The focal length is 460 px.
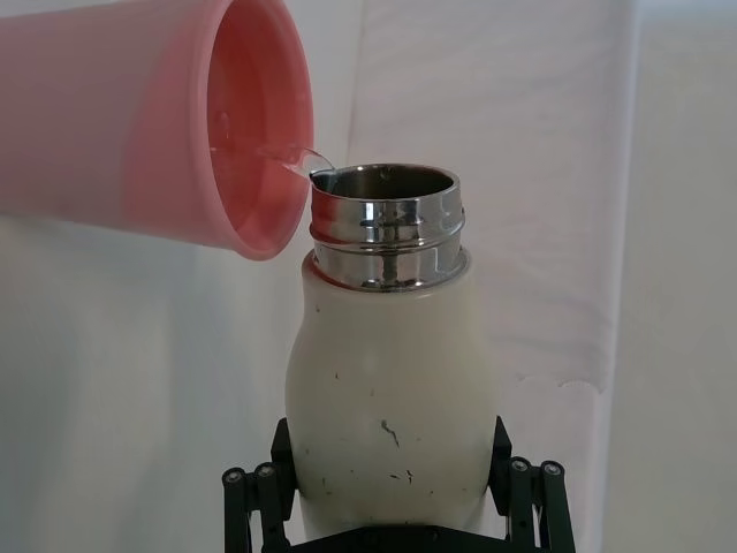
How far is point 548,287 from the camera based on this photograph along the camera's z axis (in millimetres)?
449

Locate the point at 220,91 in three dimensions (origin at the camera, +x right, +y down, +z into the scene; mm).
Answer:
(-46, -58, 137)

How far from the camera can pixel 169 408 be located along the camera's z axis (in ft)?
0.718

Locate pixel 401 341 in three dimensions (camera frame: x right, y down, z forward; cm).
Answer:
(0.8, 1.5, 11.9)

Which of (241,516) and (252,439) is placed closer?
(241,516)

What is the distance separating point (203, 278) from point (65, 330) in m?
0.087

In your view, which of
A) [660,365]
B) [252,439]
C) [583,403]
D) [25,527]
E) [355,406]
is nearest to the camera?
[355,406]

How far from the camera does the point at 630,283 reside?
1.716 ft

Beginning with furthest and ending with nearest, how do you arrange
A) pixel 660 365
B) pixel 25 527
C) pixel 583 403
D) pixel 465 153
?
pixel 660 365, pixel 465 153, pixel 583 403, pixel 25 527

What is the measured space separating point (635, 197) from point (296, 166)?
512mm

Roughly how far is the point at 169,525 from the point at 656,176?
0.581m

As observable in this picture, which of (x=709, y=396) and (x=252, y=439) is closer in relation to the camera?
(x=252, y=439)

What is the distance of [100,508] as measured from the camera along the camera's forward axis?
0.585 ft

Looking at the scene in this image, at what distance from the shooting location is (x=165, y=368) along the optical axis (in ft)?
0.701

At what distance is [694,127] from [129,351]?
0.615 meters

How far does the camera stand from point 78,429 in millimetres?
165

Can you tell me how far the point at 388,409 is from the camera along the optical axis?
0.406 feet

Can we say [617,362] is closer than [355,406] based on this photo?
No

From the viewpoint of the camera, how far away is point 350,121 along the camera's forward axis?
494 millimetres

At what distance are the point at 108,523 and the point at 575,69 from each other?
1.704 ft

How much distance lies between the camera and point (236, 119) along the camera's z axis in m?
0.141

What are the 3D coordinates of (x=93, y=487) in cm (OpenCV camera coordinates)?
(-10.8, 7.9, 17.4)

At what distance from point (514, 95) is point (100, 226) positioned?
0.447 m
